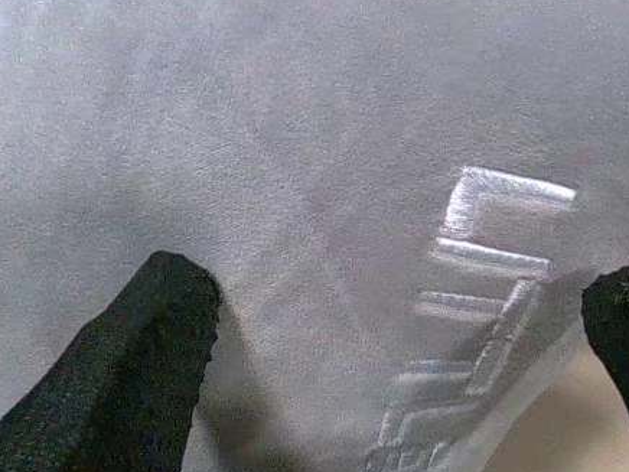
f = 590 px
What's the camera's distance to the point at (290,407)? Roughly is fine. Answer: 0.12 m
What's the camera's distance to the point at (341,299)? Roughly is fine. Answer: 0.11 m
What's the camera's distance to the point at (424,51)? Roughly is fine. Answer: 0.10 m
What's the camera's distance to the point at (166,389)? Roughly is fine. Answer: 0.08 m
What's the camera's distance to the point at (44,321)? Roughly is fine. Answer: 0.12 m
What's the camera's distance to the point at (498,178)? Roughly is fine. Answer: 0.10 m
